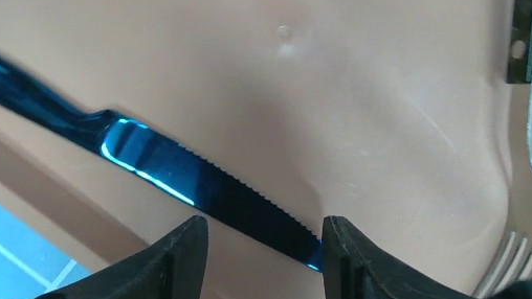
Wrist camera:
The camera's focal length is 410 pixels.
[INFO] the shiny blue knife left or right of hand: left
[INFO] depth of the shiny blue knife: 16.3 cm
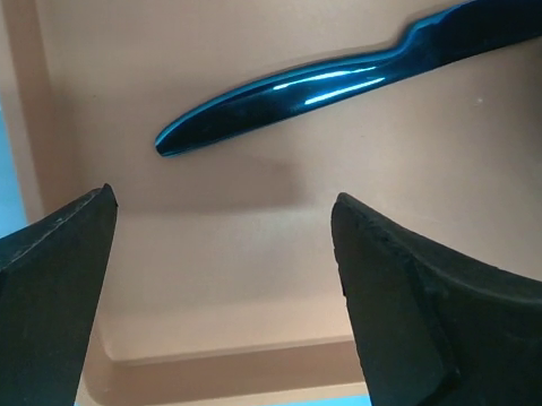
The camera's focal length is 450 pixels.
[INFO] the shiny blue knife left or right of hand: right
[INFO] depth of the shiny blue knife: 15.6 cm
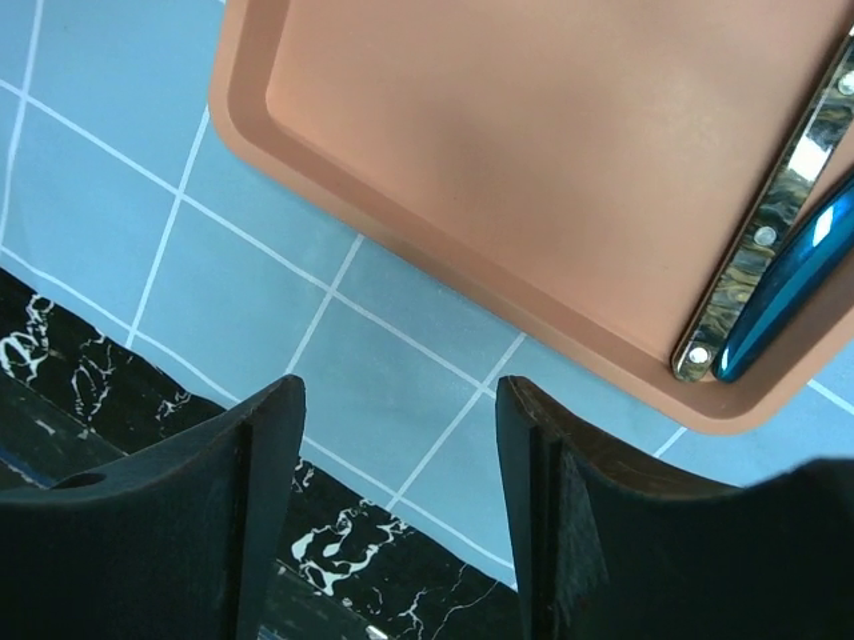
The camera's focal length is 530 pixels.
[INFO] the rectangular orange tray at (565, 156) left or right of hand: right
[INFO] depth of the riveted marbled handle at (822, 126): 15.4 cm
